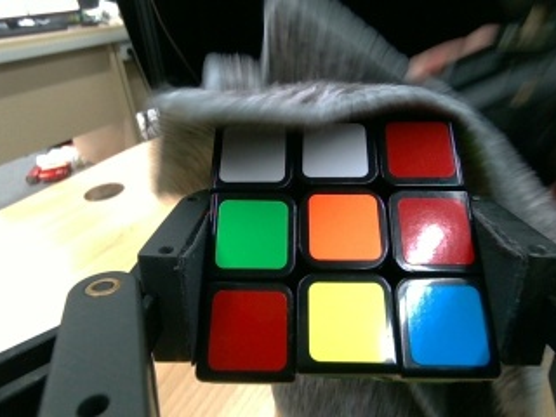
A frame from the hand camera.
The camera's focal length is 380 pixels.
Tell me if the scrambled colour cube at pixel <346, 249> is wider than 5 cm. Yes.
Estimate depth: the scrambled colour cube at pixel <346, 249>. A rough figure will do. About 3 in.
